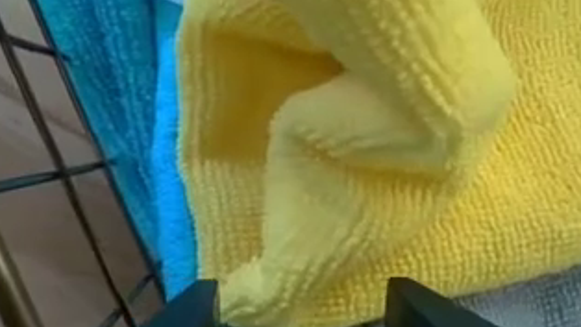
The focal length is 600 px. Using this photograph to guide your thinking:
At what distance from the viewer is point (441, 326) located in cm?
8.4

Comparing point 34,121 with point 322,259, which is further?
point 34,121

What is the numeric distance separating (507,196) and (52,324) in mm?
153

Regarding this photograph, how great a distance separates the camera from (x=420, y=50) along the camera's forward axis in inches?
3.61

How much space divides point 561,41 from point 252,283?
0.291ft

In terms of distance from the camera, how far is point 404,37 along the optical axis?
0.09 m

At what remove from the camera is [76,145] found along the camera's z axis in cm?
20.2

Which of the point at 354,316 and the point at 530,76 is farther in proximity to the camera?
the point at 530,76

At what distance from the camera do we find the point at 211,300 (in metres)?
0.09

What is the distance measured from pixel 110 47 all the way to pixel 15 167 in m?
0.09

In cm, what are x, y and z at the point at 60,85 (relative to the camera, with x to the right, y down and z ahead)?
(-7.9, -2.6, 20.1)

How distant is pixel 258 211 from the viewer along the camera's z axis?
0.12 meters

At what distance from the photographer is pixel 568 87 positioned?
5.44 inches

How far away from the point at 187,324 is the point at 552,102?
0.10 m

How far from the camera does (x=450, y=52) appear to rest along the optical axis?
0.09m

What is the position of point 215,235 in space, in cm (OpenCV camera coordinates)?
(-1.5, 1.4, 11.5)

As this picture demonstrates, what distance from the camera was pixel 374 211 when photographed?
0.10 metres

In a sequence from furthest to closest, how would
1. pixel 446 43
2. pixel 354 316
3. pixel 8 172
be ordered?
pixel 8 172
pixel 354 316
pixel 446 43

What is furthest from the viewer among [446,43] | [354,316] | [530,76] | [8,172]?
[8,172]

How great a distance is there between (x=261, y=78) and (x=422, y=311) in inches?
1.98

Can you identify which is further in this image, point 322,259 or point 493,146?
point 493,146

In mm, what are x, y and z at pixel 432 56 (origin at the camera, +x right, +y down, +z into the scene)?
(21, -16, 92)
